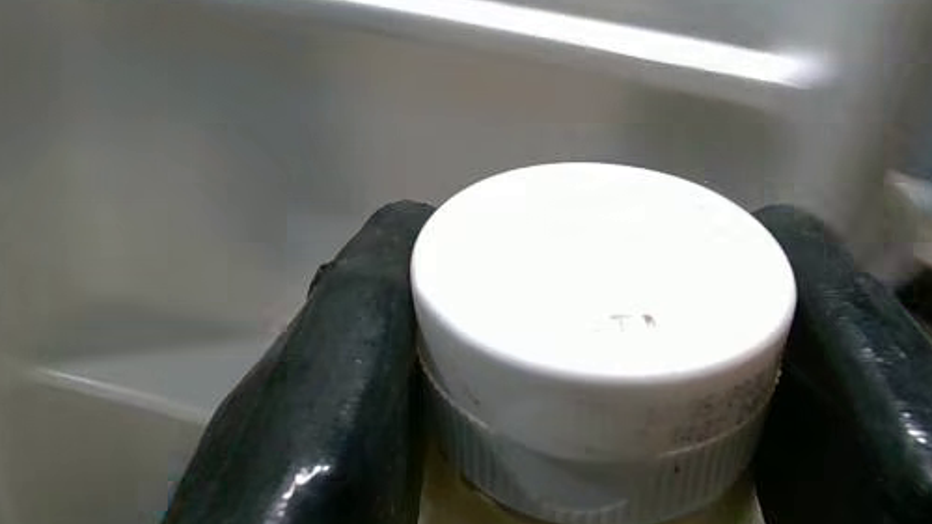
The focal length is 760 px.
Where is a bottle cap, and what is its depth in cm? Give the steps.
Location: (606, 306)
Edges: (422, 346), (781, 346)
Apparent size = 781 − 422 = 359 px
Physical size ≈ 3.1 cm
Distance from the camera = focal length × physical size / apparent size = 760 × 3.1 / 359 = 6.6 cm
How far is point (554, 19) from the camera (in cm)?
24.7
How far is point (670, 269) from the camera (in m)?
0.070
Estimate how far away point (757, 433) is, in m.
0.070
